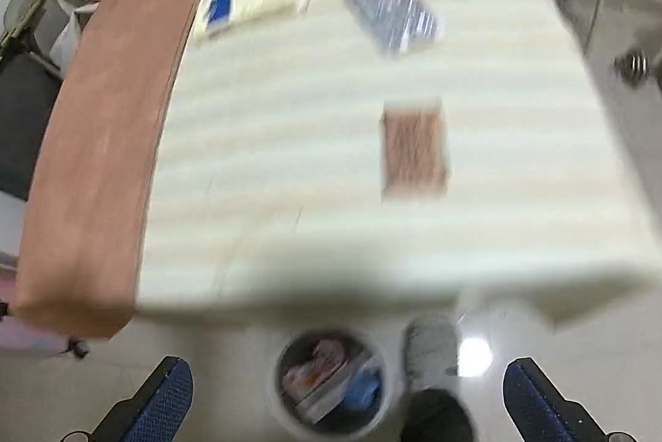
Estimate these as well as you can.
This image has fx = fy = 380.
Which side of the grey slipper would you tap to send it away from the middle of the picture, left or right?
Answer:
left
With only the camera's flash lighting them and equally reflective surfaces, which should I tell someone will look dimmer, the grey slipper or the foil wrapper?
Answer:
the grey slipper
